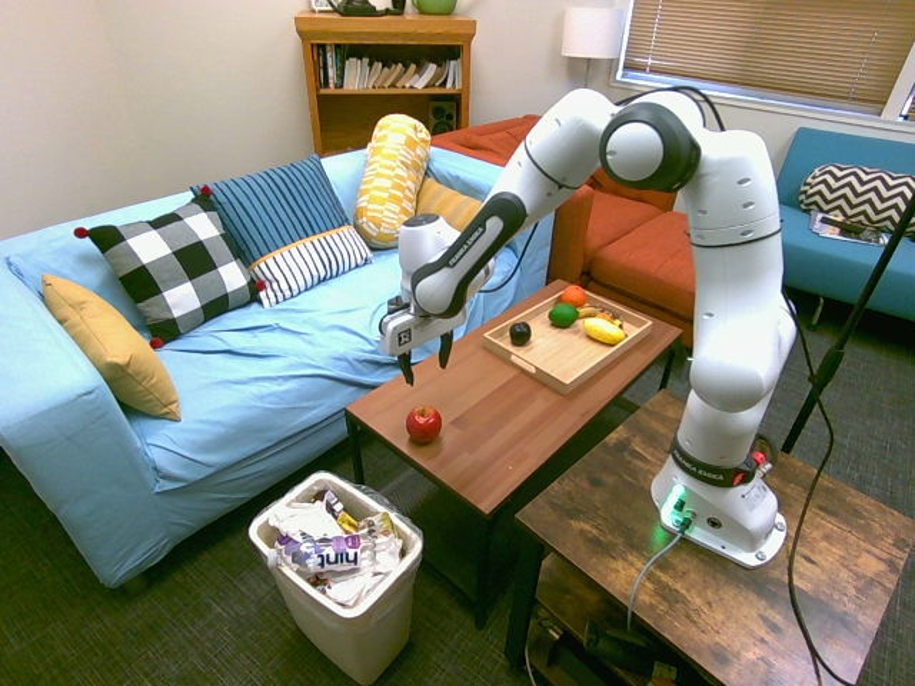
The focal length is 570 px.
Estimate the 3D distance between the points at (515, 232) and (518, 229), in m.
0.006
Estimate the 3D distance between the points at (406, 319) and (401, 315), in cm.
1.4
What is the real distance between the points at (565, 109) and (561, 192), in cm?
11.4
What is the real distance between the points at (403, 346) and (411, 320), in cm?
5.4
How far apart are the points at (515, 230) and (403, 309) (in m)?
0.311
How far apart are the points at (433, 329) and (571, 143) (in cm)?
48.0
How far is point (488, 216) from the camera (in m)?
0.848
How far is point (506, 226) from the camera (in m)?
0.844
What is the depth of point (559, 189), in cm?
83.0
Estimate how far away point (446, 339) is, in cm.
119.0
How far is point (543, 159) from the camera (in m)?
0.808
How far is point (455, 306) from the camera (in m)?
0.937
